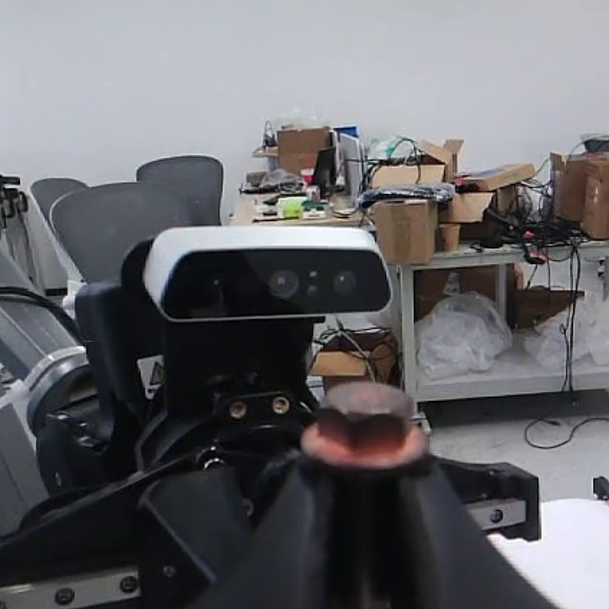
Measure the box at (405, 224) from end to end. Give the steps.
Physical size ≈ 20.3 cm
Endpoints: (405, 200), (405, 263)
Size in pixels = 263 - 200 = 63 px
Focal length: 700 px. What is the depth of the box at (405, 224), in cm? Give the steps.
Distance = focal length × physical size / size in pixels = 700 × 20.3 / 63 = 225.6 cm
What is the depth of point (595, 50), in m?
4.23
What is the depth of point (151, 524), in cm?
17.2
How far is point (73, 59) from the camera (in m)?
3.85
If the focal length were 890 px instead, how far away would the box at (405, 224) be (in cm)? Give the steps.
Distance = focal length × physical size / size in pixels = 890 × 20.3 / 63 = 286.8 cm
